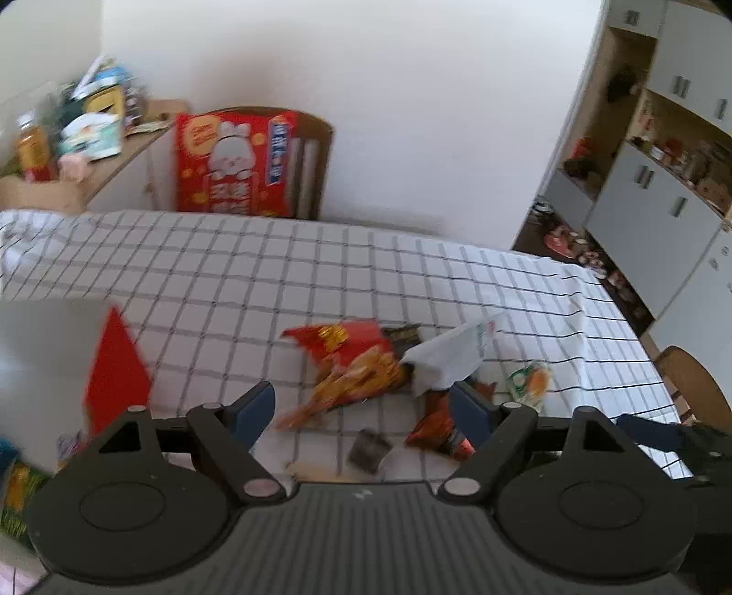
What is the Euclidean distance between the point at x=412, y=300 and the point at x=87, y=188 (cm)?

Approx. 61.8 centimetres

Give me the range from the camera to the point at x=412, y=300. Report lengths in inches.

Approx. 17.0 inches

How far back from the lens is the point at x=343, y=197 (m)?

Approx. 1.131 metres

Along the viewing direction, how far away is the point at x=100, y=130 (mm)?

Approx. 502 millimetres

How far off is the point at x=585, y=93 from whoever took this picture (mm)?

Approx. 1941 millimetres

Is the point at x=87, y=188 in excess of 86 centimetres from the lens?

No

